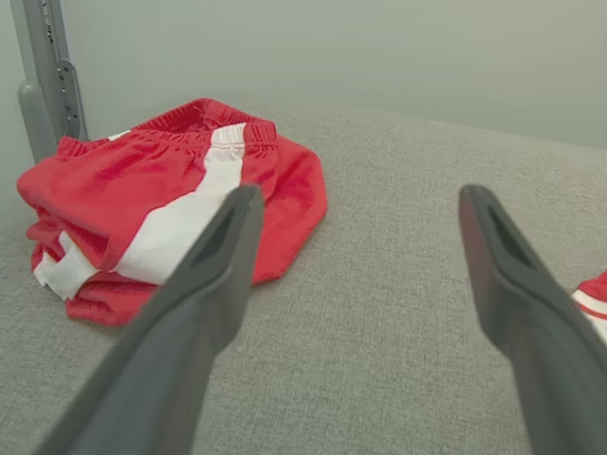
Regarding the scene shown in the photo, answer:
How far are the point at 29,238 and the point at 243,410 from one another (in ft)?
0.536

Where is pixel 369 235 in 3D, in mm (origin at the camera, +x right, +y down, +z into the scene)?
(43, 5, 319)

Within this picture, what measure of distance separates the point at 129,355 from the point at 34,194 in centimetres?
23.6

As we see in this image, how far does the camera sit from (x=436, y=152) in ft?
1.363

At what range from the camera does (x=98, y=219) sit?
24.1cm

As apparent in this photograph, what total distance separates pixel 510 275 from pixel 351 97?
751 mm

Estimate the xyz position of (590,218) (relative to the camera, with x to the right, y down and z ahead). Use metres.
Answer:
(0.208, -0.006, 0.345)

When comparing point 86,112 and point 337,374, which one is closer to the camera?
point 337,374

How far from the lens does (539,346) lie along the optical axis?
0.230 feet

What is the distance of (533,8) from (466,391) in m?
0.622

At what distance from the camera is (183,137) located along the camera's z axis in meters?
0.337

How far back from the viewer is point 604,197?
37.1 centimetres

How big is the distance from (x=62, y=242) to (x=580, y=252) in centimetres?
30.9

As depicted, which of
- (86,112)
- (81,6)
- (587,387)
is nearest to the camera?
(587,387)

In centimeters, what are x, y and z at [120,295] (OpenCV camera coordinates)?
(-8.7, 3.2, 24.7)

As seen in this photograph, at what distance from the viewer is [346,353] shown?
25.2 cm

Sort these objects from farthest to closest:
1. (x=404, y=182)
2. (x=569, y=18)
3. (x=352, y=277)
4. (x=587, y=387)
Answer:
(x=569, y=18)
(x=404, y=182)
(x=352, y=277)
(x=587, y=387)

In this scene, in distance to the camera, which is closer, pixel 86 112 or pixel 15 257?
pixel 15 257

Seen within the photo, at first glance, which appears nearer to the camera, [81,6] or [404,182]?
[404,182]

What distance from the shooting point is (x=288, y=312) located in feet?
0.885

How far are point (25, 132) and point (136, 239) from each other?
2.240 feet

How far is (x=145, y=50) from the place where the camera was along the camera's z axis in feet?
2.762

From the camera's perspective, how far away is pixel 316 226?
0.322 metres
